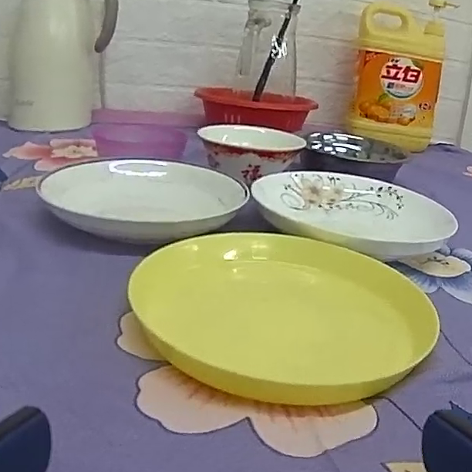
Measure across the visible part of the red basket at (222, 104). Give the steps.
Real size ≈ 15.1 cm
Edges: (202, 104), (308, 114)
Apparent size = √((308 − 202)² + (114 − 104)²) = 106 px
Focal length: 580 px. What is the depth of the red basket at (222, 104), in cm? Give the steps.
Distance from the camera = focal length × real size ÷ apparent size = 580 × 15.1 ÷ 106 = 82.6 cm
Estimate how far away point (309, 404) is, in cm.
26.4
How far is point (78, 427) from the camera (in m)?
0.237
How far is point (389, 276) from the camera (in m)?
0.373
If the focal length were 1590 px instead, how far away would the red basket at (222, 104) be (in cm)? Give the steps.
Distance from the camera = focal length × real size ÷ apparent size = 1590 × 15.1 ÷ 106 = 226.5 cm
